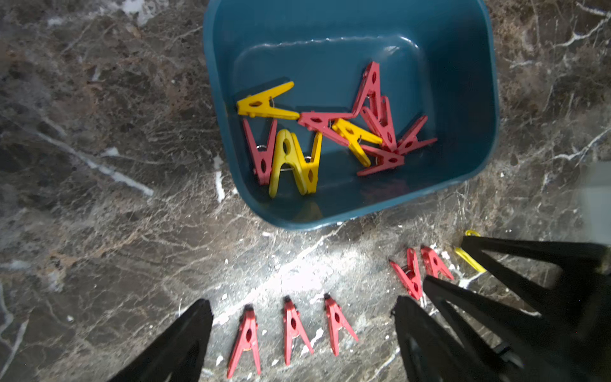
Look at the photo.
[request] For pointing straight at the red clothespin located at (247, 343), is the needed shift up or down in the camera frame?
[reply] down
[request] With 0.1 metres more along my pointing direction, would I still be short of the red clothespin located at (247, 343)?
[reply] no
[request] If you want to line up with the red clothespin located at (247, 343), is it a left or a right move?
[reply] left
